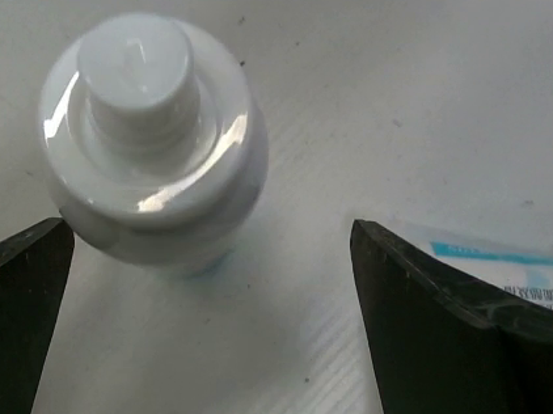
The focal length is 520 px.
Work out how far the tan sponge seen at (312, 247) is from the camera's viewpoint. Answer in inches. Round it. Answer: There isn't a tan sponge in this view.
Estimate the camera's range to the point at (343, 383). Answer in inches. Round it. Answer: approx. 8in
Is the point at (418, 32) in front of the small white bottle seen at (151, 138), as seen from the camera? Answer yes or no. Answer: no
Quick one: depth of the point at (283, 208)? Answer in inches. Round it. Answer: approx. 9in
